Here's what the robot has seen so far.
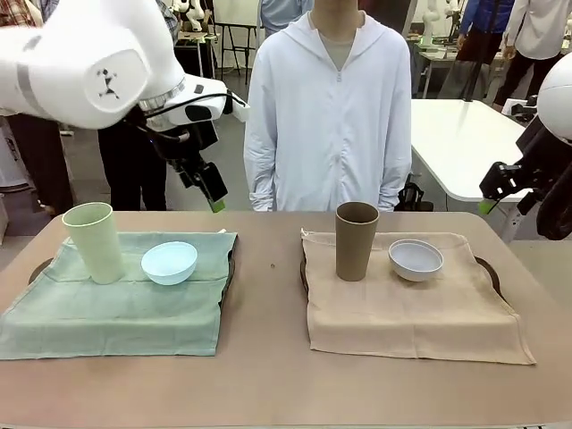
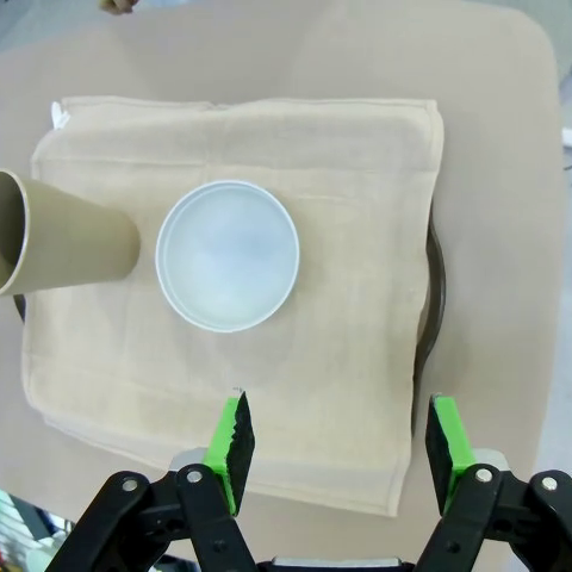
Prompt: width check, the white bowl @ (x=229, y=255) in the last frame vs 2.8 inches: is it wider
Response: Yes

